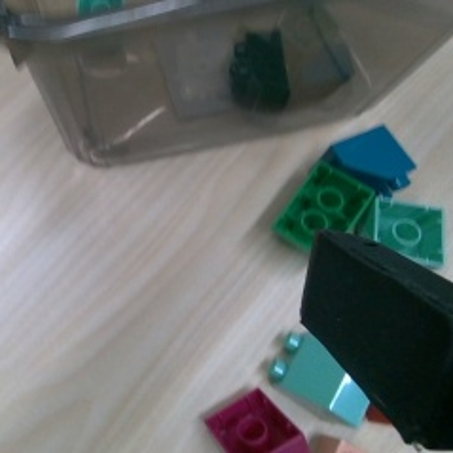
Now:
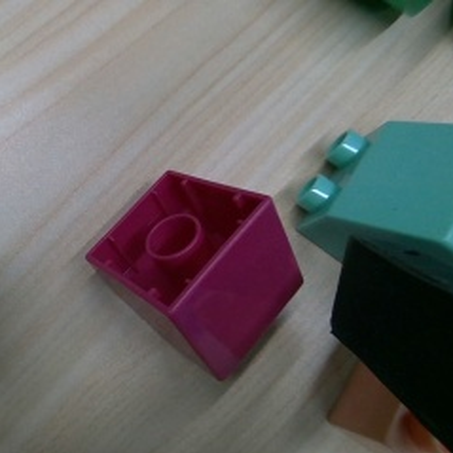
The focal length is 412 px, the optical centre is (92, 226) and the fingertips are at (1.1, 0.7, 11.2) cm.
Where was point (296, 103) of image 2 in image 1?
[266, 309]
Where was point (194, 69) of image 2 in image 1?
[206, 293]
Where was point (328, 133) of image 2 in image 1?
[285, 326]
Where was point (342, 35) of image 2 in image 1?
[290, 263]
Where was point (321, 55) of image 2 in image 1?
[278, 278]
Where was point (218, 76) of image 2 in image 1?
[221, 296]
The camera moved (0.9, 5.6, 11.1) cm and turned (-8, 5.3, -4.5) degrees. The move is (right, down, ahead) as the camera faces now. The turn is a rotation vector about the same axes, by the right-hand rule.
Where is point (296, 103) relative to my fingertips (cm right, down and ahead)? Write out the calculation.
In image 1: (266, 309)
Lens distortion: small
Corrected for the turn = (266, 309) rotated by (8, -5.3, 4.5) degrees = (215, 260)
Disparity in y = 260 - 103 = 157 px
Pixels from centre = 260 - 226 = 34 px
Depth = (focal length * move down - pixels from centre * move ahead) / disparity = (412 * 5.6 - 34 * 11.1) / 157 = (2307.2 - 377.4) / 157 = 1929.8 / 157 = 12.3 cm
Right of the camera = (x - centre x) * depth / focal length = (296 - 92) * 12.3 / 412 = 6.1 cm
Down from the camera = (y - centre y) * depth / focal length = (103 - 226) * 12.3 / 412 = -3.7 cm
From the fingertips = (right, down, depth) - fingertips = (6.1, -3.7, 12.3) - (1.1, 0.7, 11.2) = (5.0, -4.4, 1.1) cm
Would closing now pinch that exact spot? no
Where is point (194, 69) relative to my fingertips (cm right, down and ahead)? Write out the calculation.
In image 1: (206, 293)
Lens distortion: small
Corrected for the turn = (206, 293) rotated by (8, -5.3, 4.5) degrees = (161, 241)
Disparity in y = 241 - 69 = 172 px
Pixels from centre = 241 - 226 = 15 px
Depth = (focal length * move down - pixels from centre * move ahead) / disparity = (412 * 5.6 - 15 * 11.1) / 172 = (2307.2 - 166.5) / 172 = 2140.7 / 172 = 12.4 cm
Right of the camera = (x - centre x) * depth / focal length = (194 - 92) * 12.4 / 412 = 3.1 cm
Down from the camera = (y - centre y) * depth / focal length = (69 - 226) * 12.4 / 412 = -4.7 cm
From the fingertips = (right, down, depth) - fingertips = (3.1, -4.7, 12.4) - (1.1, 0.7, 11.2) = (2.0, -5.4, 1.2) cm
Would closing now pinch that exact spot? no
